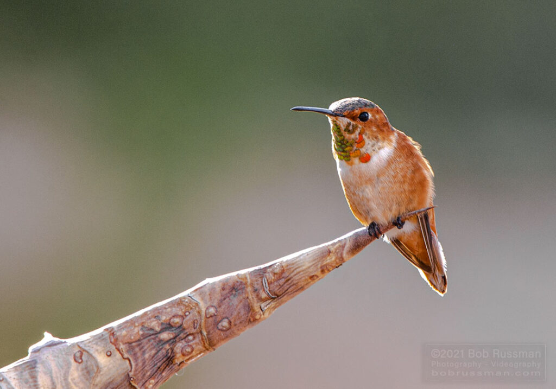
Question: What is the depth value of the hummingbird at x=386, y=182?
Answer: 26.8 cm

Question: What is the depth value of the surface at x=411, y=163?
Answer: 27.7 cm

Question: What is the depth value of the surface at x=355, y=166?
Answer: 26.7 cm

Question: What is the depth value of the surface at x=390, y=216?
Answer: 26.9 cm

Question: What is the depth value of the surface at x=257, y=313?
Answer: 21.4 cm

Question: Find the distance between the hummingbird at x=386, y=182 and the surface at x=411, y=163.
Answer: 1.5 cm

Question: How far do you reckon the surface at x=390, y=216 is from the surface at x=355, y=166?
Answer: 2.0 cm

